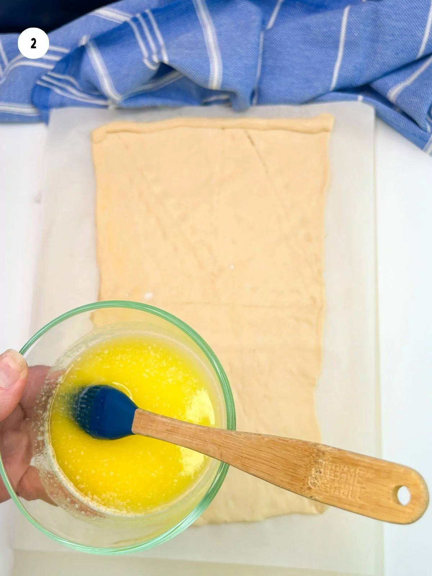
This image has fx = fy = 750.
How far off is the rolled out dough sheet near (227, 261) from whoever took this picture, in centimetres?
The rolled out dough sheet near (227, 261) sits about 53.2 centimetres away.
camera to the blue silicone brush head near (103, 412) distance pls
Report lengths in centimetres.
Somewhere near 41.4 centimetres.
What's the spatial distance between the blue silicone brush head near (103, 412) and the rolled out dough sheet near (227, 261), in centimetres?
Just about 16.3 centimetres.
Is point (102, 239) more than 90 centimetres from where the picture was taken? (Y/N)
N
